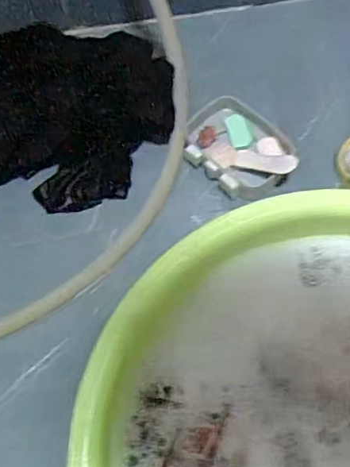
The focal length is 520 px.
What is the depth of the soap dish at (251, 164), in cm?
62.8
